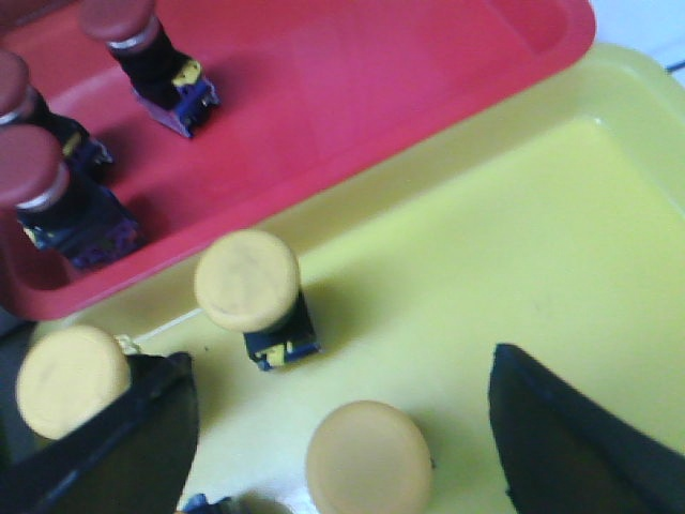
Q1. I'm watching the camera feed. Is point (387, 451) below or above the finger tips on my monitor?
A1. below

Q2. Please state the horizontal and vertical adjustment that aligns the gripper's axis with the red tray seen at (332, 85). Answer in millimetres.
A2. 9 left; 49 up

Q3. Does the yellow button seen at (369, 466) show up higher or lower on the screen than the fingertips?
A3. lower

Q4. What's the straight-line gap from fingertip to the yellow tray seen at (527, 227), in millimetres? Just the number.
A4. 178

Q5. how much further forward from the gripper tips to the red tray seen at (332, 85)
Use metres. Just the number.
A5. 0.230

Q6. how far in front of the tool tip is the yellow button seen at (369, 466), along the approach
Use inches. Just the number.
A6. 1.1

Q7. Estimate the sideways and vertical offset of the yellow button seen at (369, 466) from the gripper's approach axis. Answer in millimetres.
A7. 6 right; 47 down

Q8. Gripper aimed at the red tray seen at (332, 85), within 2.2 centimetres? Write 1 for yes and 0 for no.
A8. 0

